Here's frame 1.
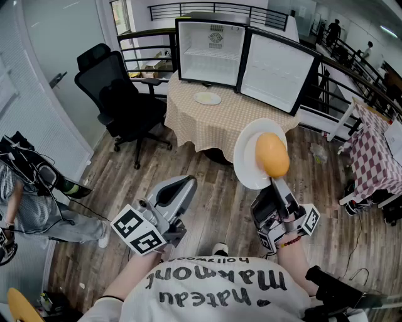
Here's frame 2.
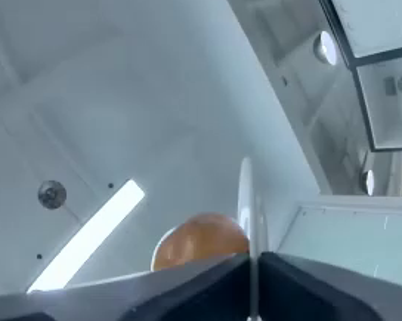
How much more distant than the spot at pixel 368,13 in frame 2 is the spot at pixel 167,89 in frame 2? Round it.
I'd say 2.3 m.
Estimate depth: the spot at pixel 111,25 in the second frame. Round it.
Somewhere near 2.4 m.
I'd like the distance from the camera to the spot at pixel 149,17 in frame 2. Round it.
That's 2.1 m.
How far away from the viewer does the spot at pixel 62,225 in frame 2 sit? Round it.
2.2 m from the camera.
